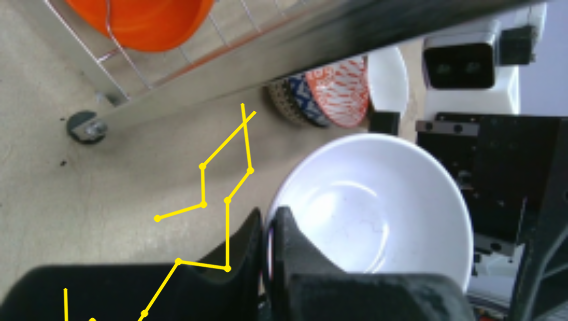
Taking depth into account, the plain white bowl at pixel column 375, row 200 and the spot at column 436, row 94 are 4.1 inches apart.
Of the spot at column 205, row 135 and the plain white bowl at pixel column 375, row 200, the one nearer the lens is the plain white bowl at pixel column 375, row 200.
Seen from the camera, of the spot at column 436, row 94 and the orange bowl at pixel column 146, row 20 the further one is the spot at column 436, row 94.
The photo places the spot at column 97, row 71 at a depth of 6.0 inches.
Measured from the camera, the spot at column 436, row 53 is 7.3 inches away.
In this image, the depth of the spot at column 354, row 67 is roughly 13.1 inches.
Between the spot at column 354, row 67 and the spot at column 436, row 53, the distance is 6.0 inches.
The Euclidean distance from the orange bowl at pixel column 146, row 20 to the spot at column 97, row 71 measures 1.7 inches.
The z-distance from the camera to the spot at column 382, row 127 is 8.7 inches.
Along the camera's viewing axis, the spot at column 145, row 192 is 9.3 inches out.
